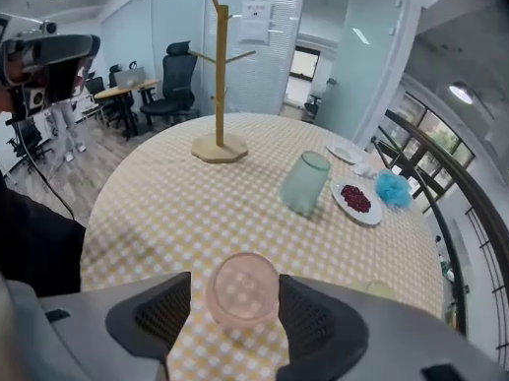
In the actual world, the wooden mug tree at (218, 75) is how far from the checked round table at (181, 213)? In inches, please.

Around 11.6in

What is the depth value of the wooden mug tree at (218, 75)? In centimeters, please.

Around 25.6cm

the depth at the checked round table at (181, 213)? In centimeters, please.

Around 25.0cm

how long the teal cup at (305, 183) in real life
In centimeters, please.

Around 11.3cm

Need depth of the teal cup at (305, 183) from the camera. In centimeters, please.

Around 23.7cm

